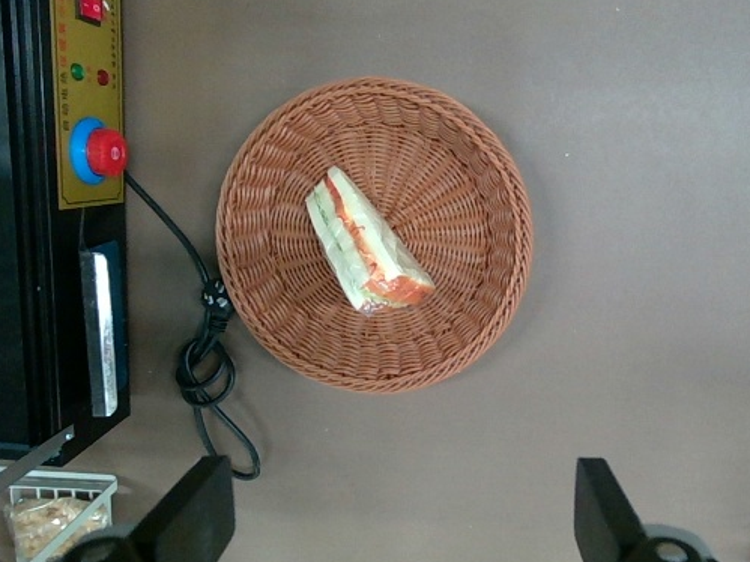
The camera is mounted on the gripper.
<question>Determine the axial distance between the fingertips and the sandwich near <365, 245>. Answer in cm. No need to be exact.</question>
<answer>~33 cm.</answer>
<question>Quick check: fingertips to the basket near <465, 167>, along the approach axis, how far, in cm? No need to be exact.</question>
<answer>~42 cm.</answer>
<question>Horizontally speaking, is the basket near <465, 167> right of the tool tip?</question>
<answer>Yep.</answer>
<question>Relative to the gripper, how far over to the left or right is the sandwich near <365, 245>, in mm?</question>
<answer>58 mm to the left.</answer>
